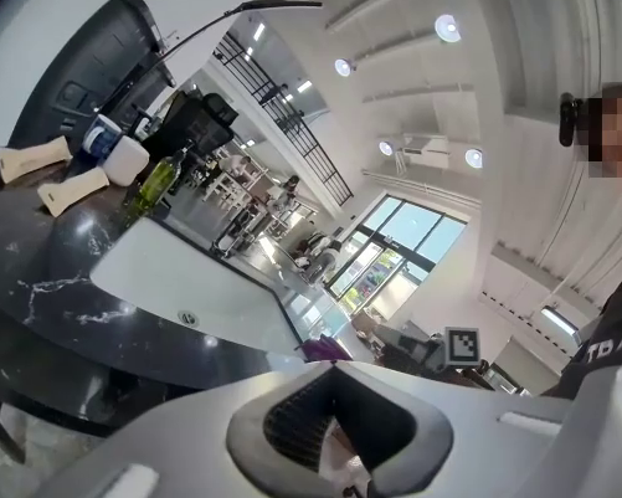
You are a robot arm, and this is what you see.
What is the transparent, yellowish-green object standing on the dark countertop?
It is a bottle containing yellowish-green liquid.
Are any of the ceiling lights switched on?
Yes, several are lit.
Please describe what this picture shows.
The picture shows a tilted, wide-angle view of a bright indoor space with a white sink set in a dark marbled countertop, several items beside the sink, a gripper in the foreground, and large windows in the background.
distance from the spot at (x=431, y=355) to the spot near (x=325, y=349)?
~0.8 feet.
Can you tell me whether the spot at (x=422, y=200) or the spot at (x=342, y=186) is closer to the camera?
The spot at (x=422, y=200).
Tell me the distance from the camera to the spot near (x=325, y=349).
~1.4 feet.
